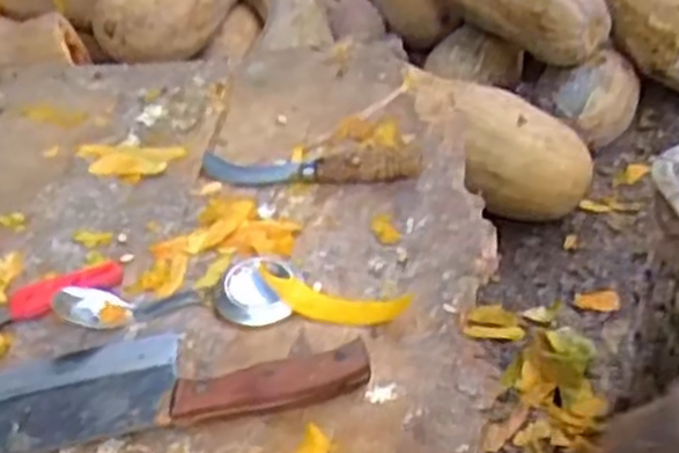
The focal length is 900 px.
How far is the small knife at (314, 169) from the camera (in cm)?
72.9
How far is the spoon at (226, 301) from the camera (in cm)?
64.2
